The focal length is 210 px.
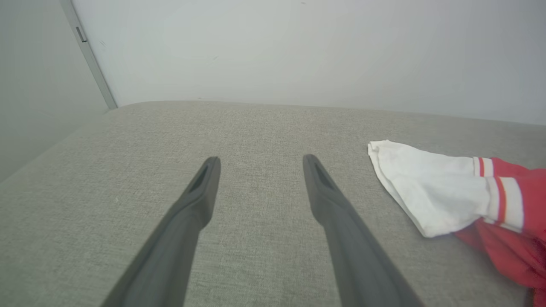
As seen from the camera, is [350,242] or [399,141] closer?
[350,242]

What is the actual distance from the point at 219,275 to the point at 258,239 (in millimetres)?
38

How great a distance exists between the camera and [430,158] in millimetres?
244

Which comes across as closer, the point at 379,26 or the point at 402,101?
the point at 379,26

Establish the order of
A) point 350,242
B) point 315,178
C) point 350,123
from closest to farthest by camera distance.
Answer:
point 350,242 < point 315,178 < point 350,123

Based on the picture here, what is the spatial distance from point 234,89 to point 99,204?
0.430 m

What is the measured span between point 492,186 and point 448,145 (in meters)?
0.148

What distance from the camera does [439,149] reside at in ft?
0.875

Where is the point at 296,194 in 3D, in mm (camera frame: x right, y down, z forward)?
(24, 47, 204)

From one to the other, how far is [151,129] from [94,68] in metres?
0.432

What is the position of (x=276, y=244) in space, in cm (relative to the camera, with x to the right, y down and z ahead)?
(0.3, 7.8, 16.5)

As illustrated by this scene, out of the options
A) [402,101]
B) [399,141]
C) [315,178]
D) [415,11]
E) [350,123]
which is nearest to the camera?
[315,178]

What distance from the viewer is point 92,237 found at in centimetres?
17.0

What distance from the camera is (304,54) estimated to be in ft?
1.632

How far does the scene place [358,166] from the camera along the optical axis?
23.6cm

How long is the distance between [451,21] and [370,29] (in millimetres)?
171

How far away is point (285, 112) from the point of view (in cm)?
37.1

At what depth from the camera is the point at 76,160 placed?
25.8 centimetres

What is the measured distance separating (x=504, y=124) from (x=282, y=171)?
1.337 ft

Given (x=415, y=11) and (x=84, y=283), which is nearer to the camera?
(x=84, y=283)

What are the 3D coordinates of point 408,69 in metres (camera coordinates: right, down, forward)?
(0.324, -0.182, 0.488)

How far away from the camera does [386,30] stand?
44.9cm

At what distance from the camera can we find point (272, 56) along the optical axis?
1.667ft
